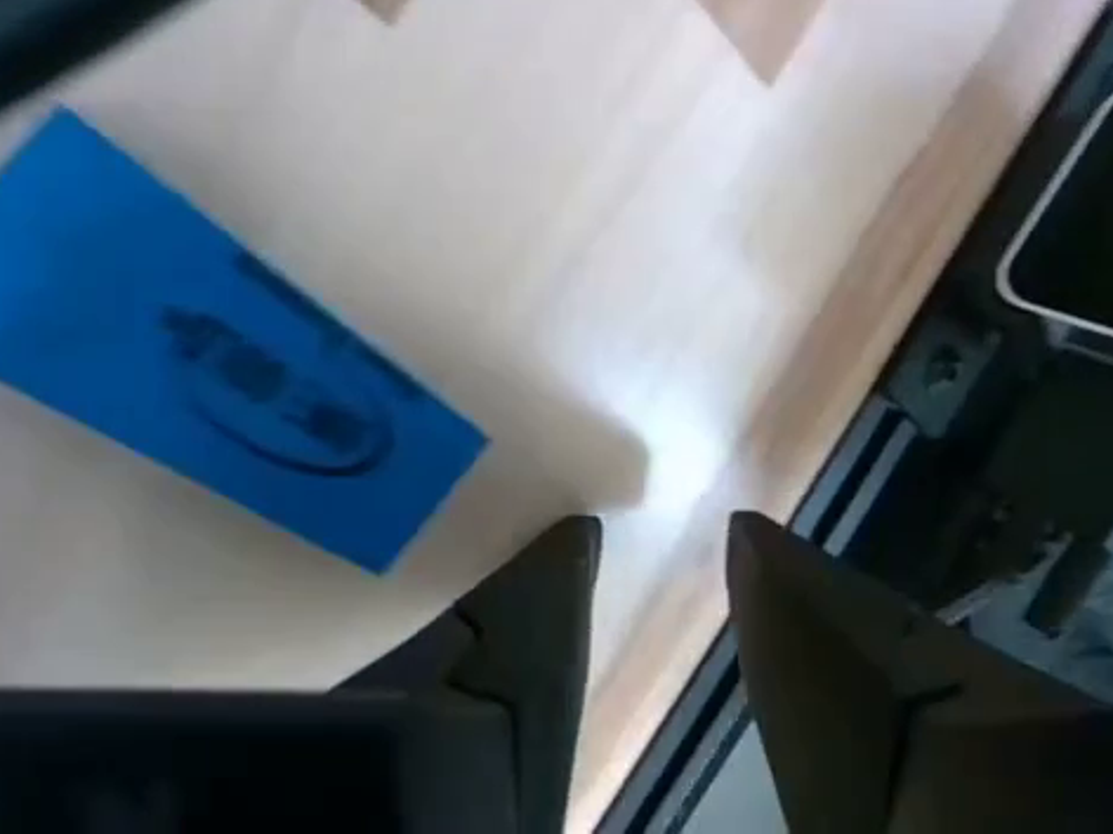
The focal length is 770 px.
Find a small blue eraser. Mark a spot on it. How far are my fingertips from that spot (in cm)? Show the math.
Where the fingertips would meet: pixel (663, 551), depth ~ 11.0 cm
Small blue eraser: pixel (187, 373), depth ~ 6.2 cm
Ahead = object depth - fingertip depth = 6.2 - 11.0 = -4.8 cm
Right of the fingertips ~ -4.3 cm
Down from the fingertips ~ -2.3 cm
Total distance = sqrt(ahead**2 + right**2 + down**2) = sqrt((-4.8)**2 + (-4.3)**2 + (-2.3)**2) = 6.8 cm
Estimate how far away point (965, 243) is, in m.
0.114
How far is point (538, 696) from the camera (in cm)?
6.8
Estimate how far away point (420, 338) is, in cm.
7.3
